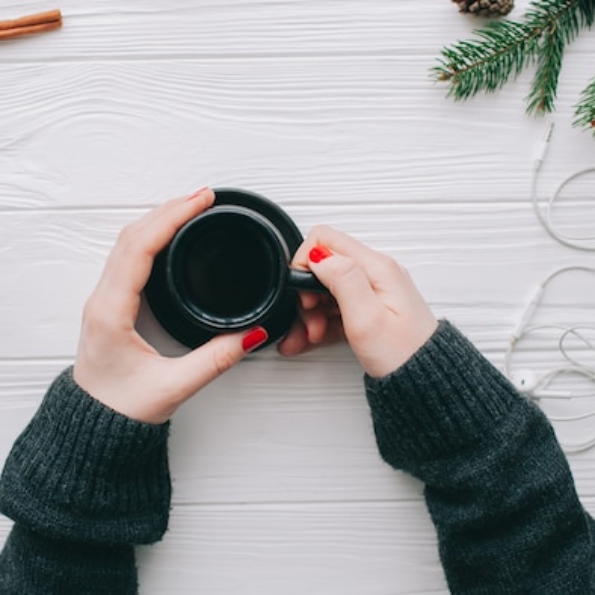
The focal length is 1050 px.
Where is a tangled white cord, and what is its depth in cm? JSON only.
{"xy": [586, 334], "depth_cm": 75.5}
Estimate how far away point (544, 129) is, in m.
0.745
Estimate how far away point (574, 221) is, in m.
0.750
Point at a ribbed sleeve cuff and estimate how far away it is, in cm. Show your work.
Position in the image: (86, 471)
Endpoints: (14, 444), (168, 503)
Size in pixels = √((168 − 14)² + (503 − 444)²) = 165 px
True size ≈ 11.0 cm
Depth = focal length × true size / size in pixels = 1050 × 11.0 / 165 = 70.0 cm
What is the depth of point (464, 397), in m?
0.697
